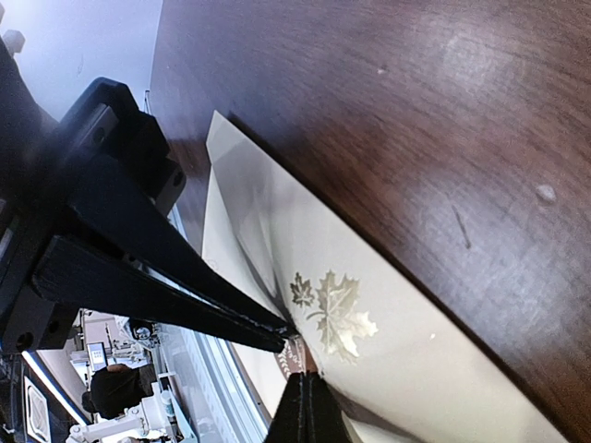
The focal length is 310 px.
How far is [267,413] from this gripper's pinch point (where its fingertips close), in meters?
0.068

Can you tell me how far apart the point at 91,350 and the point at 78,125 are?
3.829m

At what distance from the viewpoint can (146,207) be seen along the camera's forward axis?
0.083 metres

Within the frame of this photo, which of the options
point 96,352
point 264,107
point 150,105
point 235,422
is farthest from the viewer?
point 96,352

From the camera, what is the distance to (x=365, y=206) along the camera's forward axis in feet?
0.240

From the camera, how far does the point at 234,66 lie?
0.135m

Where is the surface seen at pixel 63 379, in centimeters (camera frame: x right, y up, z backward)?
(-366.5, -247.9, -343.7)

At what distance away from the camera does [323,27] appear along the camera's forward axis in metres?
0.078

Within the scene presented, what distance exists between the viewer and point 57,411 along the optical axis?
3.282m

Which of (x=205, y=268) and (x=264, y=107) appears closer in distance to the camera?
(x=205, y=268)

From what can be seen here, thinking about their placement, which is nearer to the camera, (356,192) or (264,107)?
(356,192)

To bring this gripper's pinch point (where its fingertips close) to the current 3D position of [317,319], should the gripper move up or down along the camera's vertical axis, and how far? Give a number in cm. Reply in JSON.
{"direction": "up", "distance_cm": 2.4}

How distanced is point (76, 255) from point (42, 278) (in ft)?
0.043

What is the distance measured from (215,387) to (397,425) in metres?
0.202

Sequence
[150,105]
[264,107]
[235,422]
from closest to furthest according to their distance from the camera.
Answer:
[264,107] < [235,422] < [150,105]

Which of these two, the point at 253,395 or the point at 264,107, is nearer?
the point at 264,107

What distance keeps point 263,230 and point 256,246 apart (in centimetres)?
1.0

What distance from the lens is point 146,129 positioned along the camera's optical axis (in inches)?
4.75

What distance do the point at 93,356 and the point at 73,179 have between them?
12.397 feet

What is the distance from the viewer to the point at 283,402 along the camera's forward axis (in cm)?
7.2

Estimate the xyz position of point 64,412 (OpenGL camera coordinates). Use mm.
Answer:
(-3832, -3128, -3399)

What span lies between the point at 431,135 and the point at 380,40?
0.026m

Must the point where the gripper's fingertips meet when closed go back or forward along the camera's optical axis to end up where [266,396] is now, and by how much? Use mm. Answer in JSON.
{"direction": "forward", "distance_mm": 40}

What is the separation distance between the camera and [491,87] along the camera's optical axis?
4.3 cm

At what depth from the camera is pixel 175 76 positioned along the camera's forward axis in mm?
263

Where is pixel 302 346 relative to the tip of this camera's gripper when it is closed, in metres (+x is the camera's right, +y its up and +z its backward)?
(-0.001, 0.012, -0.008)

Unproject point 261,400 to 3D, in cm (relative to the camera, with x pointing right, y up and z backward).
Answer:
(-2.0, -9.5, -14.6)
